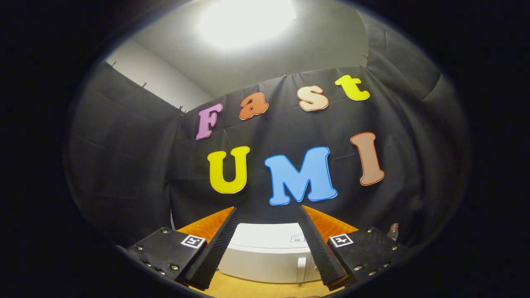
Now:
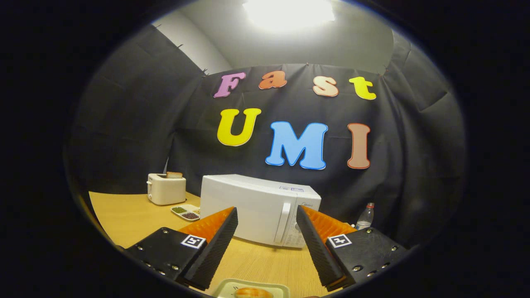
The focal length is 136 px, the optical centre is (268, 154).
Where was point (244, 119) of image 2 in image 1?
[234, 162]
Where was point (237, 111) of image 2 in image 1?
[223, 153]
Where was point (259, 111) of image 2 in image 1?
[247, 148]
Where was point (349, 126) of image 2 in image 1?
[352, 139]
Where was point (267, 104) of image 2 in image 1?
[254, 137]
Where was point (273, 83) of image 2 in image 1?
[254, 109]
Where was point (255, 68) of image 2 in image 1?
[230, 95]
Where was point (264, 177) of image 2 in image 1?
[274, 222]
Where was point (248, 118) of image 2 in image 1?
[238, 160]
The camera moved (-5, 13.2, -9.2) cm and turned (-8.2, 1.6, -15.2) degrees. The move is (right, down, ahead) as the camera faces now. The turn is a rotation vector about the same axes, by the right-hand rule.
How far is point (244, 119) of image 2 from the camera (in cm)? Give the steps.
Match in image 1: (234, 162)
Lens distortion: too large to triangulate
Estimated depth ~ 84.7 cm
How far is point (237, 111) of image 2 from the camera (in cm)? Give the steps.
Match in image 1: (223, 153)
Lens distortion: too large to triangulate
Estimated depth ~ 87.4 cm
